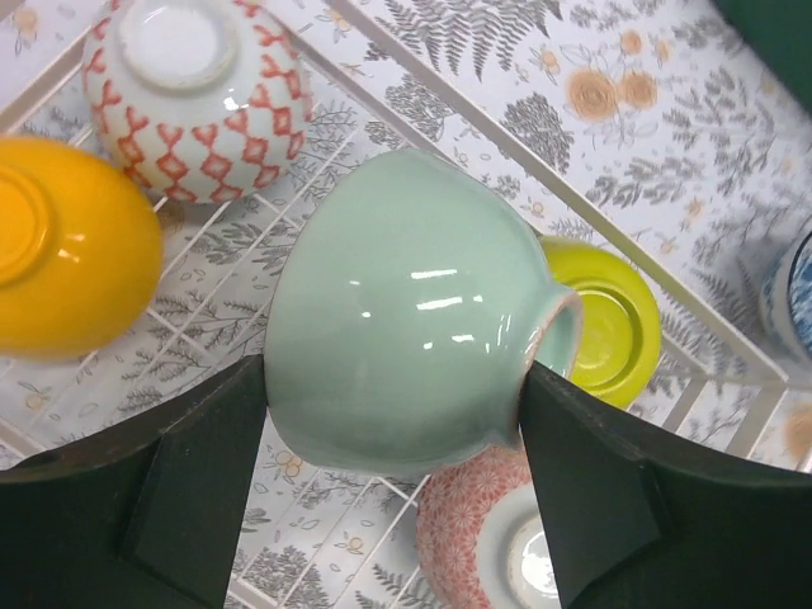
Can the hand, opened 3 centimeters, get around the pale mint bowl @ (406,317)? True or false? false
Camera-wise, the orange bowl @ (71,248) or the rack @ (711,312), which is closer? the orange bowl
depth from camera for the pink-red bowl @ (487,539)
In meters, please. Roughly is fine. 0.24 meters
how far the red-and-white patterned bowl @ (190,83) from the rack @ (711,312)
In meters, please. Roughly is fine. 0.27 meters
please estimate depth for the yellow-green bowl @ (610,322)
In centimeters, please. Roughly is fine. 25 centimeters
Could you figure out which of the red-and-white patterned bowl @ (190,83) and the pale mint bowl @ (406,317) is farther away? the red-and-white patterned bowl
